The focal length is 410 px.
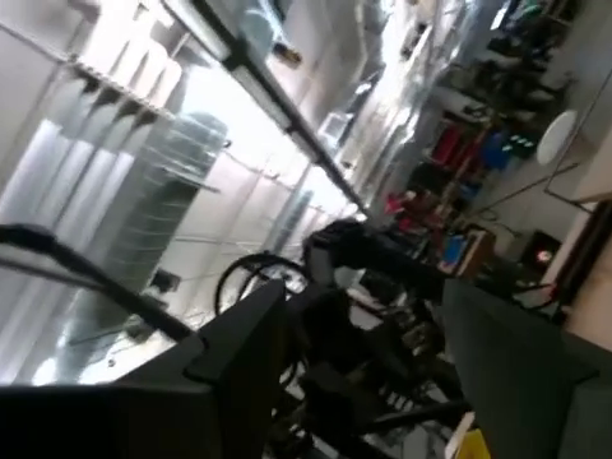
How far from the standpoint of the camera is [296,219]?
566.8 cm

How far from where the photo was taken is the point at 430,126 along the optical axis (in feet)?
17.243

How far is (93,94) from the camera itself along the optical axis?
1907mm

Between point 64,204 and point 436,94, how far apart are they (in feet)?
14.715

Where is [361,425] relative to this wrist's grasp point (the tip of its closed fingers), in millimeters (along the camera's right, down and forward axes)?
(26, 133, 208)

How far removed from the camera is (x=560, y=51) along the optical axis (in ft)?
15.663

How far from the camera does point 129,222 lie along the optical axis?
108.72 inches

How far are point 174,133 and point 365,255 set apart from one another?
2.243 metres

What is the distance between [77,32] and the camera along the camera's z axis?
5.987 ft

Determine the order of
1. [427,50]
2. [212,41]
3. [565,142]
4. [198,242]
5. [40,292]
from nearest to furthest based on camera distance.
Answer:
1. [565,142]
2. [212,41]
3. [40,292]
4. [198,242]
5. [427,50]

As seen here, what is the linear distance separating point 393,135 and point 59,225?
4.192 meters

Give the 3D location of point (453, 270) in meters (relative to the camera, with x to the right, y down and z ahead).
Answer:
(0.766, 0.214, 2.112)

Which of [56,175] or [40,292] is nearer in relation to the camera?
[56,175]

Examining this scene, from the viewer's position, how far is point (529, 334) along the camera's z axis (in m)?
0.071

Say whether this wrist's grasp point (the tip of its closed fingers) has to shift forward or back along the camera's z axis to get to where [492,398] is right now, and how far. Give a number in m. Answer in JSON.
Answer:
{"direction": "back", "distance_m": 0.030}

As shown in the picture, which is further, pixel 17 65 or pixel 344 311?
pixel 17 65

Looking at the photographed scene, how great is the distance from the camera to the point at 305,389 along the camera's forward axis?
0.349 metres

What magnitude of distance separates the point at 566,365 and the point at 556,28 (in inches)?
238.67

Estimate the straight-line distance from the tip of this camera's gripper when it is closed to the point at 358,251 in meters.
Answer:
0.633

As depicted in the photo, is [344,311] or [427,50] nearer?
[344,311]

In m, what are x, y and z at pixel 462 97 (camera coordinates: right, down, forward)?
(1.978, -1.670, 5.113)

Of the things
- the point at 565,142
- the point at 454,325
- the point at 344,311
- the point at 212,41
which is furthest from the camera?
the point at 212,41

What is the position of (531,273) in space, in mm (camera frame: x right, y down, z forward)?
(1321, 258, 2352)

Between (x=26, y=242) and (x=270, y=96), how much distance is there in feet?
6.606

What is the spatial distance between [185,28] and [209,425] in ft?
6.794

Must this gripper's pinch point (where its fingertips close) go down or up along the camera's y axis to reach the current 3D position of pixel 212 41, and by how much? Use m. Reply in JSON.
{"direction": "up", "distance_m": 0.898}

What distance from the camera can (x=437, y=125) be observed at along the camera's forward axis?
5.237 meters
